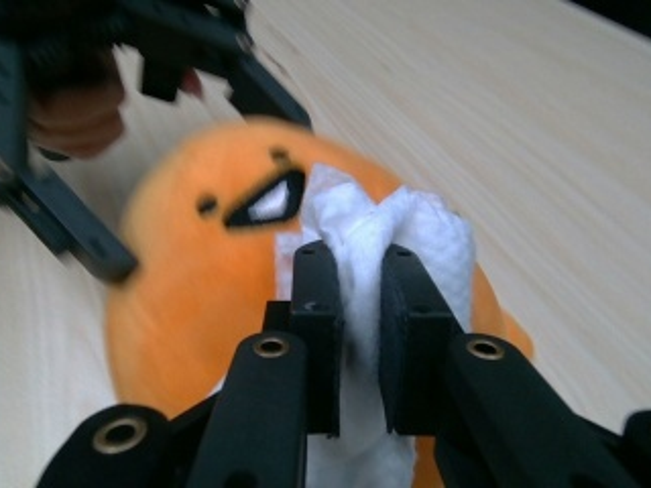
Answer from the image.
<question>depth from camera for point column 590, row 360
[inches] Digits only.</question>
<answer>8.2</answer>
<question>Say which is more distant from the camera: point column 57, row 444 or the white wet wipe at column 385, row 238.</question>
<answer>point column 57, row 444</answer>
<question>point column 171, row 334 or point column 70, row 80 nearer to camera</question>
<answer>point column 171, row 334</answer>
